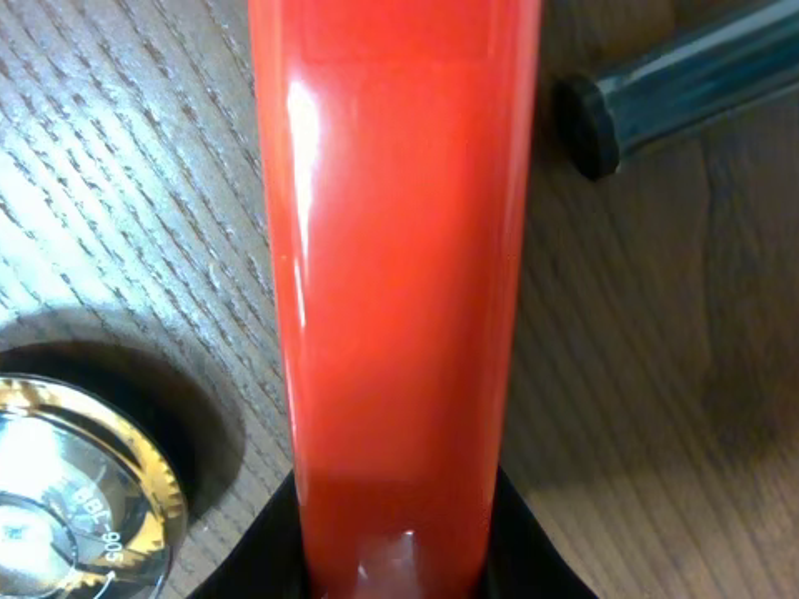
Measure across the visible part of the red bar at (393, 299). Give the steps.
Actual span ≈ 2.4 cm
Opposite edges: (277, 299), (515, 299)
Span in pixels = 515 − 277 = 238 px
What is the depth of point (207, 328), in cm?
8.5
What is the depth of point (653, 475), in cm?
10.1
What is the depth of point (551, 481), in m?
0.101
